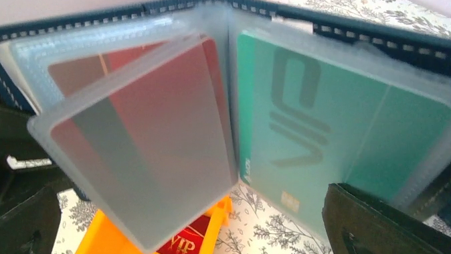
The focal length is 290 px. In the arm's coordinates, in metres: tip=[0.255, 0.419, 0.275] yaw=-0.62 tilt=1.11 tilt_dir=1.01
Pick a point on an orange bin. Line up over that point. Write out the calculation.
Orange bin: pixel (104, 242)
Going straight down, the gripper lands: below the picture
Error right in the picture ≈ -0.117 m
Error up in the picture ≈ 0.030 m
Picture right, in the arm's axes = (cos(yaw), sin(yaw)) = (cos(-0.62), sin(-0.62)) = (0.814, -0.581)
Picture up, in the arm's axes = (-sin(yaw), cos(yaw)) = (0.581, 0.814)
Move = error right * picture right + error up * picture up = -0.117 * (0.814, -0.581) + 0.030 * (0.581, 0.814) = (-0.078, 0.092) m
Goal = tip + move = (0.255, 0.419) + (-0.078, 0.092) = (0.177, 0.511) m
Length of the move = sqrt((-0.078)^2 + 0.092^2) = 0.121 m
Lined up before moving (within 0.02 m)? 0.121 >= 0.02, so no
